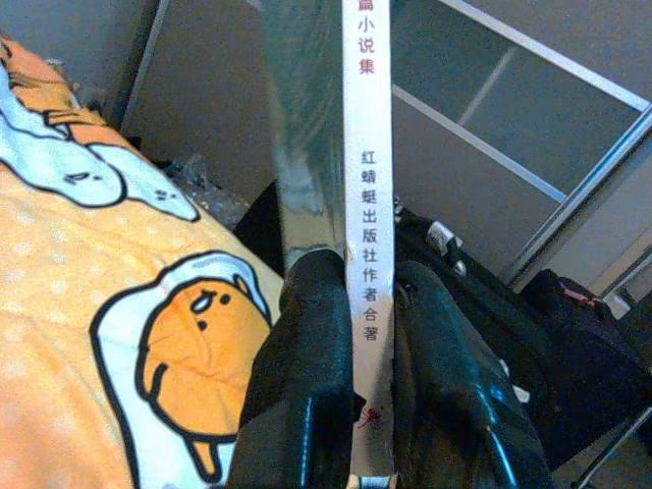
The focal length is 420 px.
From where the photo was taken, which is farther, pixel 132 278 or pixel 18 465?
pixel 132 278

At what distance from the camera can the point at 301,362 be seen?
6.2cm

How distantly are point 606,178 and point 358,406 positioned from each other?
106.4cm

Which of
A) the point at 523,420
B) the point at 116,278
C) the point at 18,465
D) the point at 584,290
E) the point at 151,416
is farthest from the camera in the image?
the point at 584,290

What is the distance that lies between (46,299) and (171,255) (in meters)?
0.12

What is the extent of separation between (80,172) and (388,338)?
1.414ft

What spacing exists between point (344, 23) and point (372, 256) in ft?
0.14

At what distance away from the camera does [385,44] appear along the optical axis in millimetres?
76

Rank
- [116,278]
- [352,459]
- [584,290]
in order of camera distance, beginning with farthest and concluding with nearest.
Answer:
1. [584,290]
2. [116,278]
3. [352,459]

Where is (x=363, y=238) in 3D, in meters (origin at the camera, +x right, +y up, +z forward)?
(0.007, 0.002, 0.078)

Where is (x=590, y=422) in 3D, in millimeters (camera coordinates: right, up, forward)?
(572, -381, 902)

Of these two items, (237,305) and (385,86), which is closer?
(385,86)

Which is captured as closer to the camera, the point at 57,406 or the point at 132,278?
the point at 57,406

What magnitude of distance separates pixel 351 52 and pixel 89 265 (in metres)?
0.31

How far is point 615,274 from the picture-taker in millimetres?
1304

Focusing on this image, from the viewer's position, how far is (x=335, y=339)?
66 millimetres

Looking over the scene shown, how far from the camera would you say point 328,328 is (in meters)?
0.07

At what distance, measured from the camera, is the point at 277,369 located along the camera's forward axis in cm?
6.4

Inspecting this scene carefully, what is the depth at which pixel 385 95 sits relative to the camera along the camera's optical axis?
0.08 metres

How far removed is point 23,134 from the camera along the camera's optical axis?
16.22 inches

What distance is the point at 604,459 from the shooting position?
2.728 ft

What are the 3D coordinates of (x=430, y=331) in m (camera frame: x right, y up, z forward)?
(0.017, -0.014, 0.067)
